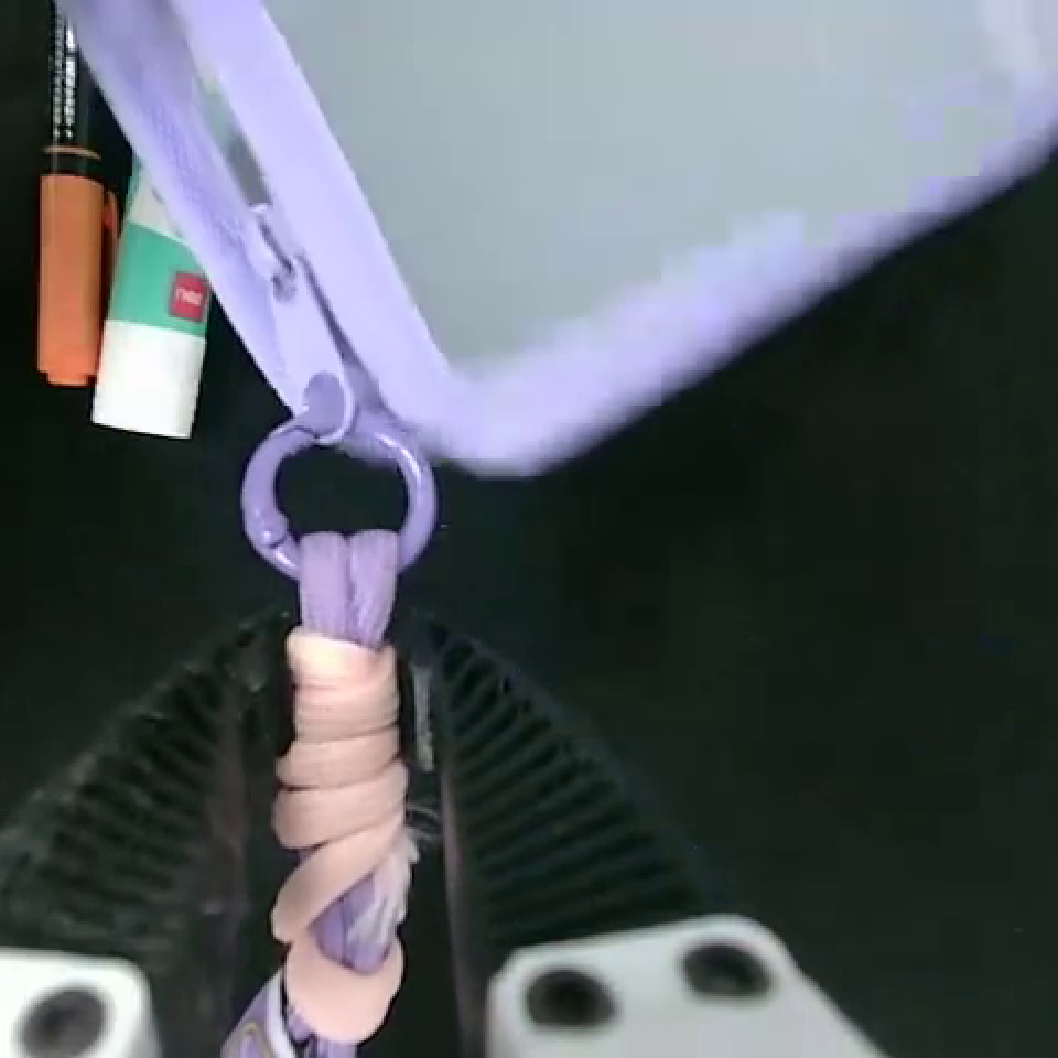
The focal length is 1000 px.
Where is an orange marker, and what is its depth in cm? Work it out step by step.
Position in the image: (84, 177)
Opposite edges: (43, 197), (118, 202)
Apparent span = √((118 − 43)² + (202 − 197)²) = 75 px
Real span ≈ 1.5 cm
Distance from the camera = focal length × real span ÷ apparent span = 1000 × 1.5 ÷ 75 = 20.0 cm
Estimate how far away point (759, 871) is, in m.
0.247
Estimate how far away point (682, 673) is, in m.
0.238
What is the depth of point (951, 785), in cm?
25.1
